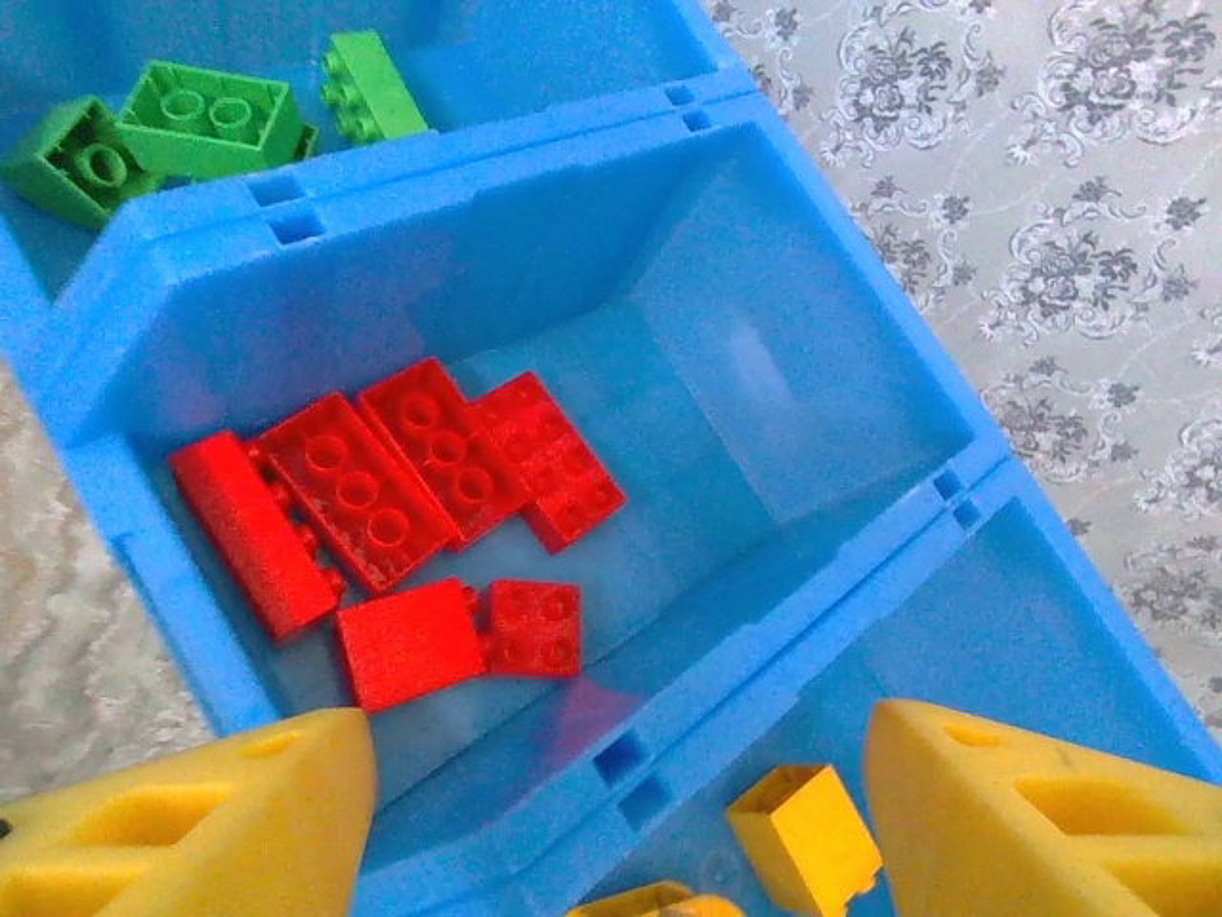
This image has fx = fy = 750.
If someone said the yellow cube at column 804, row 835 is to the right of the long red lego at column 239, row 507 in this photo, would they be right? yes
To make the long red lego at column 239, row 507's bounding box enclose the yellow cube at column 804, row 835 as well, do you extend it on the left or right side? right
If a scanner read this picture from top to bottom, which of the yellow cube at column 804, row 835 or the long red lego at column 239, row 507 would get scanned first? the long red lego
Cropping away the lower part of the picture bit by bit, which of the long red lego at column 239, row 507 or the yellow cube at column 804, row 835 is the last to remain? the long red lego
